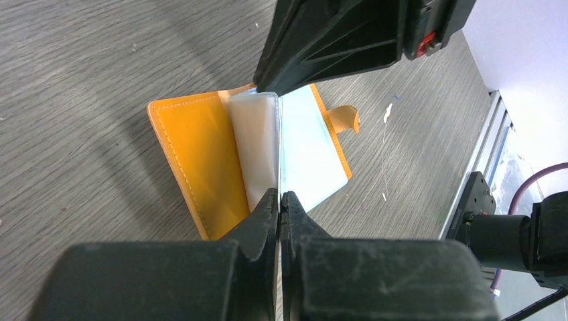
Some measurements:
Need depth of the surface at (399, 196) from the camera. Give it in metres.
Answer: Close to 0.300m.
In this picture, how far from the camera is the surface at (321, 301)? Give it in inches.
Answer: It's 1.2in away.
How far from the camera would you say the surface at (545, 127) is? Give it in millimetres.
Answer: Maybe 513mm.
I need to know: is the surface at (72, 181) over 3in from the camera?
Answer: yes
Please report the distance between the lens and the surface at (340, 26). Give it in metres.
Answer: Around 0.133m.
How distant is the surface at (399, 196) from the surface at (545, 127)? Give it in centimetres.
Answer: 42.0cm
